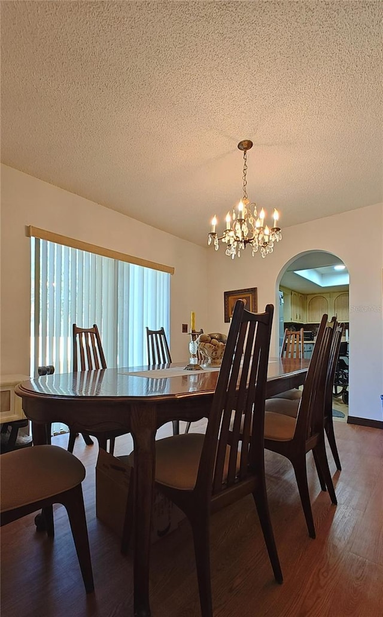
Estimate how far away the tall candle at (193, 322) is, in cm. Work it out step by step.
Endpoints: (192, 311), (192, 332)
Real size ≈ 15.1 cm
Size in pixels = 332 − 311 = 21 px
Focal length ≈ 300 px
Depth = focal length × real size / size in pixels = 300 × 15.1 / 21 = 215.7 cm
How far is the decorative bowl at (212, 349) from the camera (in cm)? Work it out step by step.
Endpoints: (212, 333), (212, 366)
Real size ≈ 24.5 cm
Size in pixels = 366 − 333 = 33 px
Depth = focal length × real size / size in pixels = 300 × 24.5 / 33 = 222.7 cm
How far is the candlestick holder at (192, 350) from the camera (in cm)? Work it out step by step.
Endpoints: (192, 330), (192, 370)
Real size ≈ 30.0 cm
Size in pixels = 370 − 330 = 40 px
Depth = focal length × real size / size in pixels = 300 × 30.0 / 40 = 225.0 cm
